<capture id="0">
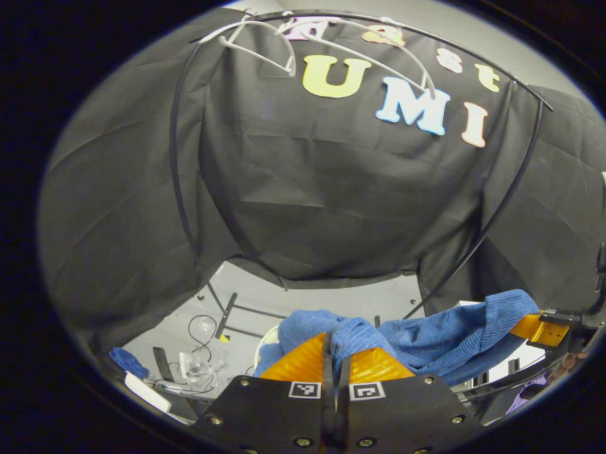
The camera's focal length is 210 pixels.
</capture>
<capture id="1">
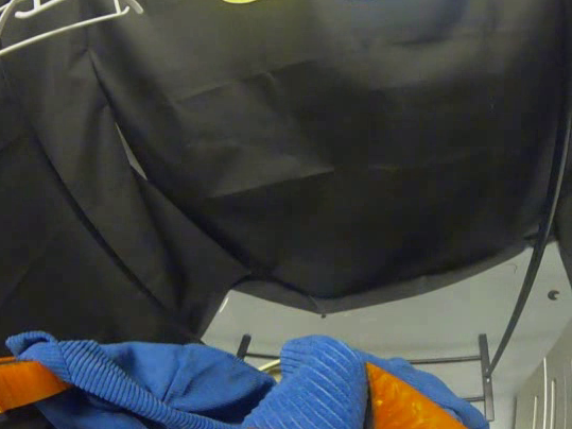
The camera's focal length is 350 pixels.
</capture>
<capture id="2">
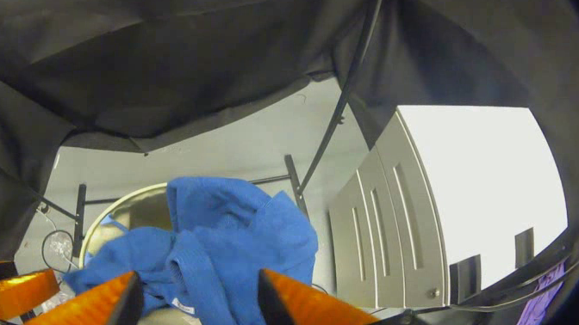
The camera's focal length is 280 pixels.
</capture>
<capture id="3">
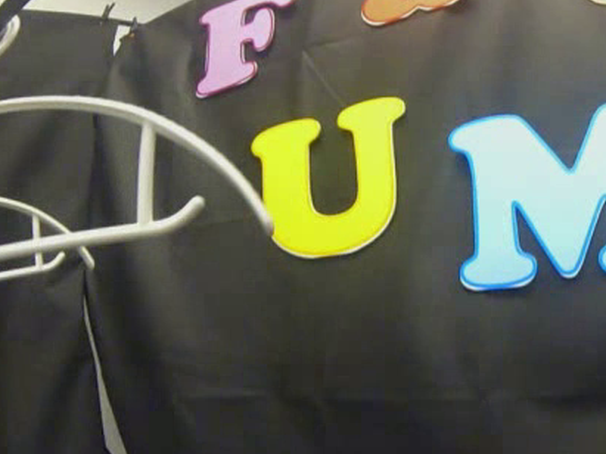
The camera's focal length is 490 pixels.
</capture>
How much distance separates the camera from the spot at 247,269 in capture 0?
The spot at 247,269 in capture 0 lies at roughly 49.3 in from the camera.
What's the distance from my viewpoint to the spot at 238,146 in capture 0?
Seen from the camera, the spot at 238,146 in capture 0 lies at a depth of 36.4 in.
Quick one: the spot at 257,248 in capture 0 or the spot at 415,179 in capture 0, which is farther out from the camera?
For the spot at 415,179 in capture 0 versus the spot at 257,248 in capture 0, the deeper object is the spot at 257,248 in capture 0.
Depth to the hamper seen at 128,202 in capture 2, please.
The depth of the hamper seen at 128,202 in capture 2 is 18.1 in.
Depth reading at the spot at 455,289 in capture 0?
In camera coordinates, the spot at 455,289 in capture 0 has a depth of 39.3 in.
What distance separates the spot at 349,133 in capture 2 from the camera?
The spot at 349,133 in capture 2 appears at a camera distance of 47.6 in.
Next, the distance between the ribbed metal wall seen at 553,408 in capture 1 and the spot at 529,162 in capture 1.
distance from the ribbed metal wall seen at 553,408 in capture 1 to the spot at 529,162 in capture 1 is roughly 32.7 in
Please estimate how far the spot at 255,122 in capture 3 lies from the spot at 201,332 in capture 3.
A string stretched from the spot at 255,122 in capture 3 to the spot at 201,332 in capture 3 would measure 20.8 in.
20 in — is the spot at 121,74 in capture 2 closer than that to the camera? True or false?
false
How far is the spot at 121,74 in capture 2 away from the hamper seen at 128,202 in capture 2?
The straight-line distance between the spot at 121,74 in capture 2 and the hamper seen at 128,202 in capture 2 is 24.5 in.
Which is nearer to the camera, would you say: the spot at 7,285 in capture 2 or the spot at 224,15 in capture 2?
The nearer to the camera, of the spot at 7,285 in capture 2 and the spot at 224,15 in capture 2, is the spot at 7,285 in capture 2.
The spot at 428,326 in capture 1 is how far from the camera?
Looking through the camera, the spot at 428,326 in capture 1 is about 39.5 in away.
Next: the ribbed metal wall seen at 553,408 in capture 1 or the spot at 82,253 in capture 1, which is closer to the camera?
Looking at the ribbed metal wall seen at 553,408 in capture 1 and the spot at 82,253 in capture 1, what sits nearer the lens is the ribbed metal wall seen at 553,408 in capture 1.
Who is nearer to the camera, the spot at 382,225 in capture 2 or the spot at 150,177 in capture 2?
When the spot at 382,225 in capture 2 and the spot at 150,177 in capture 2 are compared by distance to the camera, the closer is the spot at 382,225 in capture 2.
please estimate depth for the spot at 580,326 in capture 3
The camera's distance to the spot at 580,326 in capture 3 comes out to 22.4 in.
